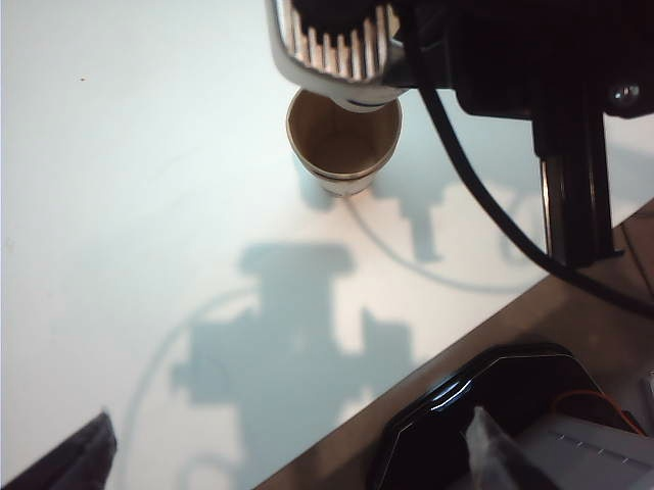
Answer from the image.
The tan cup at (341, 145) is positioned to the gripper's right.
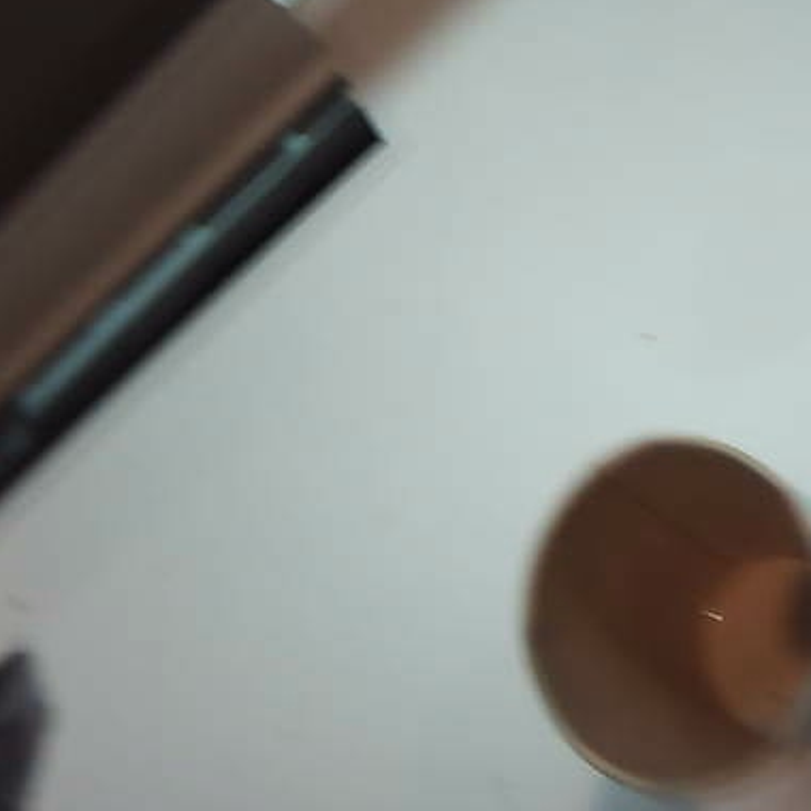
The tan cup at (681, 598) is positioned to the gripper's right.
